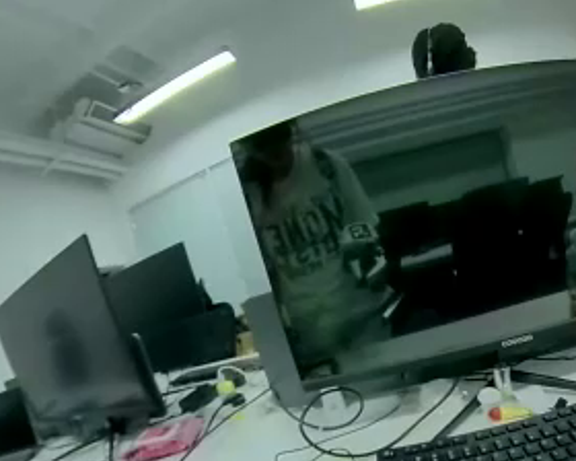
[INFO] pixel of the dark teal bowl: not found
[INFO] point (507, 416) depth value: 0.299 meters
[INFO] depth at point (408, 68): 2.827 meters
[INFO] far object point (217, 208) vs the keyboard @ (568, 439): point (217, 208)
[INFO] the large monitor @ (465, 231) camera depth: 0.351 meters
